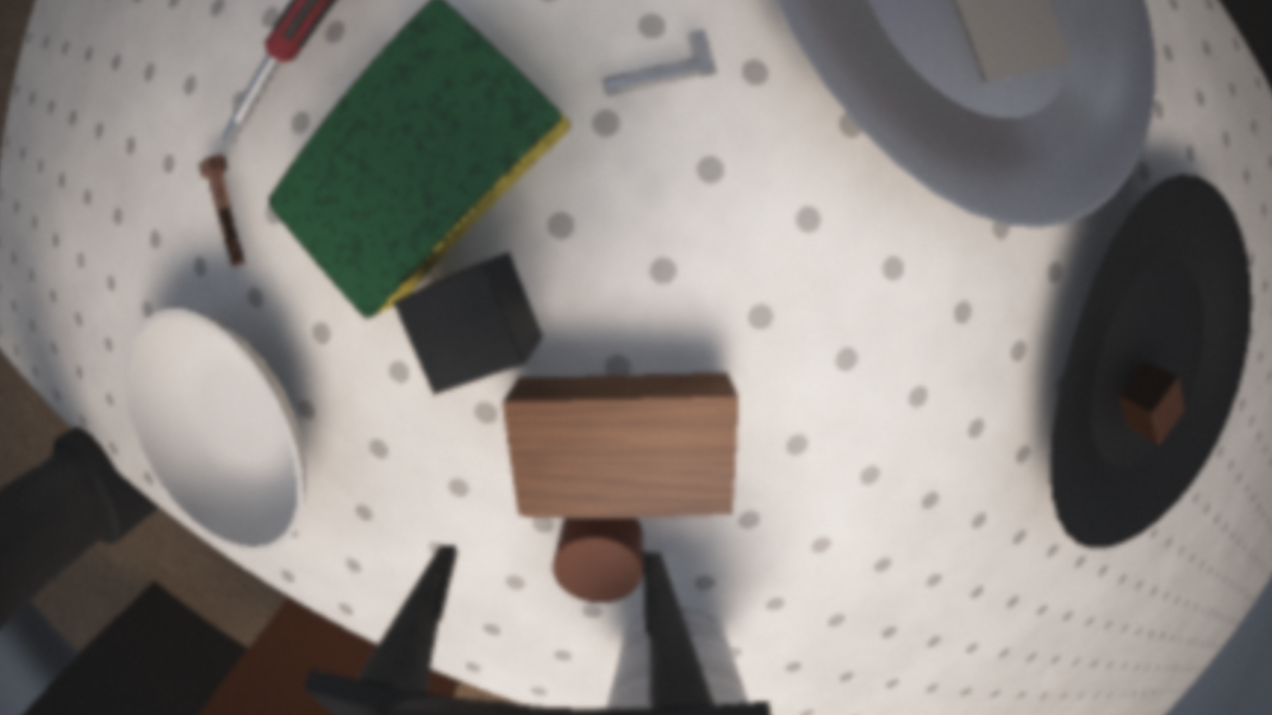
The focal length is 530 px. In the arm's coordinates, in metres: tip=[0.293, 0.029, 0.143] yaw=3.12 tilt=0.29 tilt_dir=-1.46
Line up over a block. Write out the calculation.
Block: pixel (622, 445)
Going straight down, the gripper lands at: (575, 448)
Gap right in the picture ≈ 0.017 m
Gap up in the picture ≈ 0.001 m
Picture right, in the arm's axes = (cos(yaw), sin(yaw)) = (cos(3.12), sin(3.12)) = (-1.000, 0.022)
Picture up, in the arm's axes = (-sin(yaw), cos(yaw)) = (-0.022, -1.000)
Move = gap right * picture right + gap up * picture up = 0.017 * (-1.000, 0.022) + 0.001 * (-0.022, -1.000) = (-0.017, -0.001) m
New position = tip + move = (0.293, 0.029) + (-0.017, -0.001) = (0.276, 0.028) m
Distance to move = sqrt((-0.017)^2 + (-0.001)^2) = 0.017 m
Already lined up (within 0.02 m)? 0.017 < 0.02, so yes
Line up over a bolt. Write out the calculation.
Bolt: pixel (225, 207)
Going straight down, the gripper lands at: (575, 448)
Gap right in the picture ≈ -0.156 m
Gap up in the picture ≈ 0.094 m
Picture right, in the arm's axes = (cos(yaw), sin(yaw)) = (cos(3.12), sin(3.12)) = (-1.000, 0.022)
Picture up, in the arm's axes = (-sin(yaw), cos(yaw)) = (-0.022, -1.000)
Move = gap right * picture right + gap up * picture up = -0.156 * (-1.000, 0.022) + 0.094 * (-0.022, -1.000) = (0.154, -0.097) m
New position = tip + move = (0.293, 0.029) + (0.154, -0.097) = (0.447, -0.068) m
Distance to move = sqrt(0.154^2 + (-0.097)^2) = 0.182 m
Already lined up (within 0.02 m)? 0.182 >= 0.02, so no
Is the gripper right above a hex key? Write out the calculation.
Hex key: pixel (666, 72)
Going straight down, the gripper lands at: (575, 448)
Gap right in the picture ≈ 0.032 m
Gap up in the picture ≈ 0.130 m
Picture right, in the arm's axes = (cos(yaw), sin(yaw)) = (cos(3.12), sin(3.12)) = (-1.000, 0.022)
Picture up, in the arm's axes = (-sin(yaw), cos(yaw)) = (-0.022, -1.000)
Move = gap right * picture right + gap up * picture up = 0.032 * (-1.000, 0.022) + 0.130 * (-0.022, -1.000) = (-0.035, -0.129) m
New position = tip + move = (0.293, 0.029) + (-0.035, -0.129) = (0.258, -0.100) m
Distance to move = sqrt((-0.035)^2 + (-0.129)^2) = 0.134 m
Lined up (within 0.02 m)? 0.134 >= 0.02, so no
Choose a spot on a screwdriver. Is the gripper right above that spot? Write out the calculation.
Screwdriver: pixel (301, 22)
Going straight down, the gripper lands at: (575, 448)
Gap right in the picture ≈ -0.108 m
Gap up in the picture ≈ 0.164 m
Picture right, in the arm's axes = (cos(yaw), sin(yaw)) = (cos(3.12), sin(3.12)) = (-1.000, 0.022)
Picture up, in the arm's axes = (-sin(yaw), cos(yaw)) = (-0.022, -1.000)
Move = gap right * picture right + gap up * picture up = -0.108 * (-1.000, 0.022) + 0.164 * (-0.022, -1.000) = (0.104, -0.166) m
New position = tip + move = (0.293, 0.029) + (0.104, -0.166) = (0.397, -0.137) m
Distance to move = sqrt(0.104^2 + (-0.166)^2) = 0.196 m
Lined up (within 0.02 m)? 0.196 >= 0.02, so no
